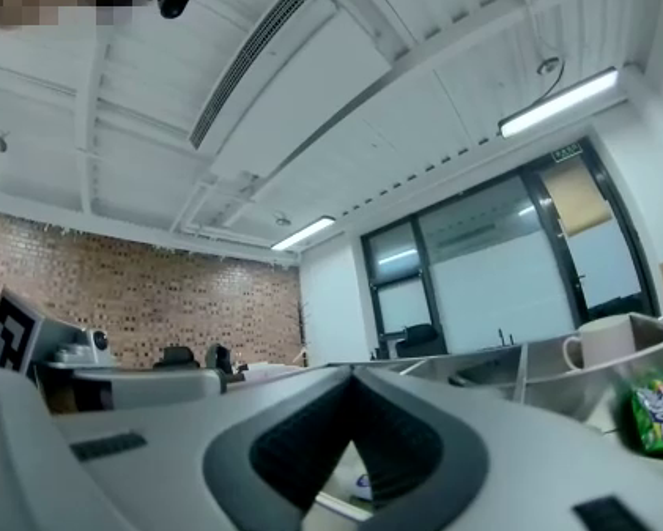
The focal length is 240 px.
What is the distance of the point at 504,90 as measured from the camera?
1519mm

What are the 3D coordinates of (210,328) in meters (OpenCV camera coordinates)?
(-1.778, 0.932, 3.315)

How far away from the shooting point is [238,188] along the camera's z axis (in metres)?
2.579

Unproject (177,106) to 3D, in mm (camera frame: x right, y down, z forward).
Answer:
(-1325, -1285, 1577)

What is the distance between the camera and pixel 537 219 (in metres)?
2.143

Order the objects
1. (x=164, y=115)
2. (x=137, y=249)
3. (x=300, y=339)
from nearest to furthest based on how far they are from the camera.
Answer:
(x=164, y=115) < (x=137, y=249) < (x=300, y=339)

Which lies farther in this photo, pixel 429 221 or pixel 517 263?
pixel 429 221

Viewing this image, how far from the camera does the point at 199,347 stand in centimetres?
315.7

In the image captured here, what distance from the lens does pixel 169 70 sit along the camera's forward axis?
4.168 feet

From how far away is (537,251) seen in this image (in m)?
2.133

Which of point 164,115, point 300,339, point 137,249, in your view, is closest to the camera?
point 164,115

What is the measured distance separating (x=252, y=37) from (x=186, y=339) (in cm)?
349.5

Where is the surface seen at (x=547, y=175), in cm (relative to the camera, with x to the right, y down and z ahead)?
(254.6, -103.4, 203.9)

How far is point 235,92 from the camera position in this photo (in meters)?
1.283

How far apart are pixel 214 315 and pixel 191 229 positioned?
1298 millimetres

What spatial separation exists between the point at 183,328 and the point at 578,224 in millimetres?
5131

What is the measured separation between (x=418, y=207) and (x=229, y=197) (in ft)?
8.079

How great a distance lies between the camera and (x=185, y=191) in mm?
2560

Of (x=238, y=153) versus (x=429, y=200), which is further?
(x=429, y=200)

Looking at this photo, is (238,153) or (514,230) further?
(514,230)

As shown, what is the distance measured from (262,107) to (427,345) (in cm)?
233.1

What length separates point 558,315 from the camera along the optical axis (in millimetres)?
1921

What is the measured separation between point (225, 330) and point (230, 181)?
7.117ft
